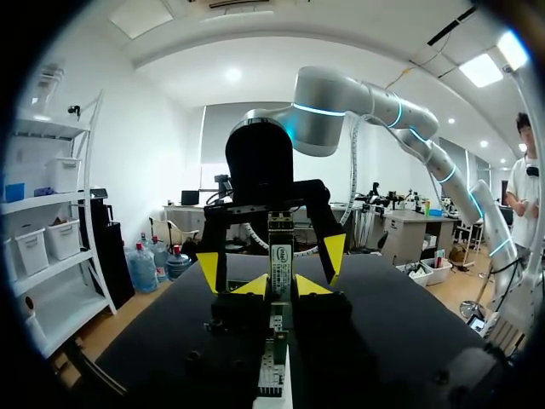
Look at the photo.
How far is the point at (152, 211) from where the picture was taken?
(1) 6.8 feet
(2) 3.6 feet
Answer:
(1) 6.8 feet
depth of the point at (338, 86)
(1) 0.4 feet
(2) 0.8 feet
Answer:
(2) 0.8 feet
Compute the depth of the point at (409, 104) in camera coordinates.
(1) 0.6 feet
(2) 1.0 feet
(3) 0.2 feet
(4) 0.4 feet
Answer:
(2) 1.0 feet
Report the point-to-point distance between the point at (303, 60) and the point at (207, 118).
(1) 41.8 feet
(2) 22.9 feet
(3) 6.8 feet
(4) 12.5 feet
Answer:
(3) 6.8 feet
What's the distance to the point at (288, 66) from the camera position?
(1) 5.6 feet
(2) 2.9 feet
(3) 1.5 feet
(4) 0.8 feet
Answer:
(1) 5.6 feet
i need the depth for the point at (303, 60)
(1) 0.7 feet
(2) 5.2 feet
(3) 2.6 feet
(4) 1.4 feet
Answer:
(2) 5.2 feet
Give the depth of the point at (207, 118) relative to the camera.
(1) 9.3 feet
(2) 18.5 feet
Answer:
(1) 9.3 feet
